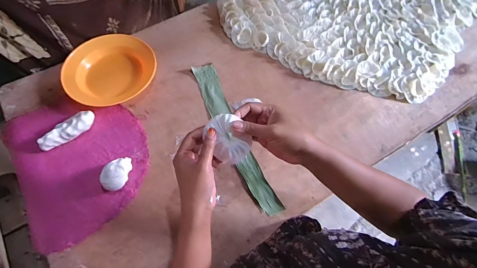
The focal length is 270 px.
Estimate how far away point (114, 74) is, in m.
0.648
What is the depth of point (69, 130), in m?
0.577
